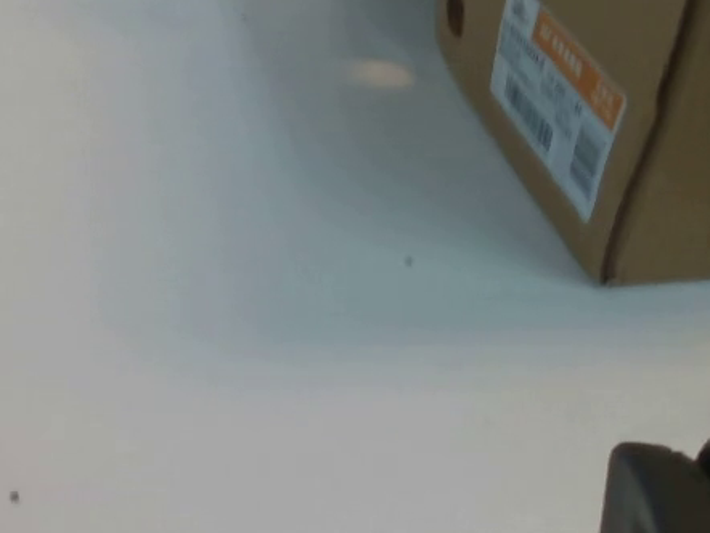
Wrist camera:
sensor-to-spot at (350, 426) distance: 0.31 m
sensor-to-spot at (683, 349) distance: 0.36 m
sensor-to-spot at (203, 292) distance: 0.35 m
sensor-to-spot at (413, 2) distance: 0.58 m
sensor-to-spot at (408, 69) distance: 0.51 m
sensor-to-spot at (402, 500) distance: 0.28 m
